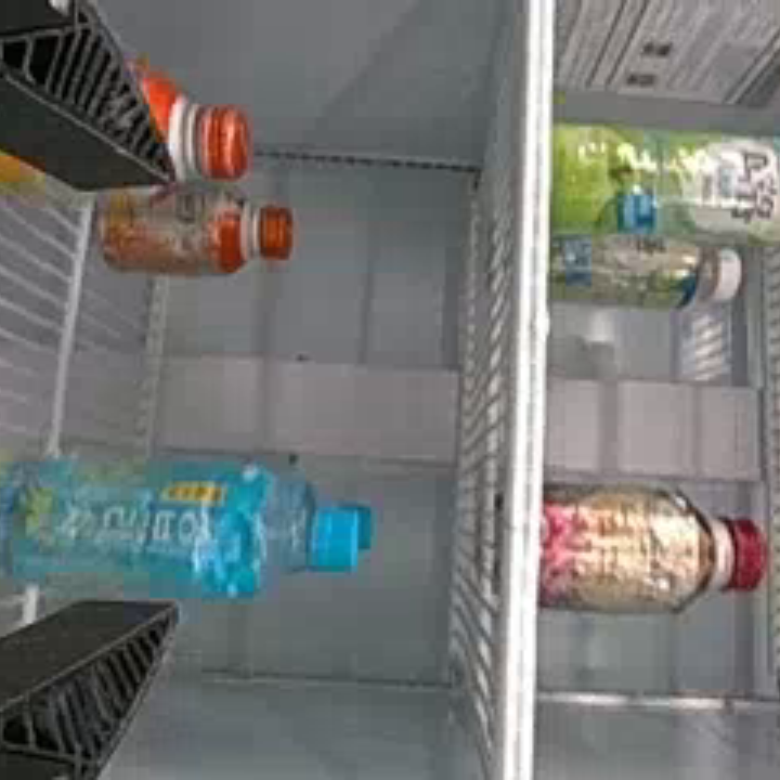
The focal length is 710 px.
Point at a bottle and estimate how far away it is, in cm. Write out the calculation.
Position in the image: (703, 186)
Edges: (712, 243), (720, 136)
Apparent span = √((720 - 712)² + (243 - 136)²) = 107 px
Physical span ≈ 5.2 cm
Depth = focal length × physical span / apparent span = 710 × 5.2 / 107 = 34.5 cm
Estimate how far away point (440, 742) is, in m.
0.463
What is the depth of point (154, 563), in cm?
32.4
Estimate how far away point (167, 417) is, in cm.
63.1
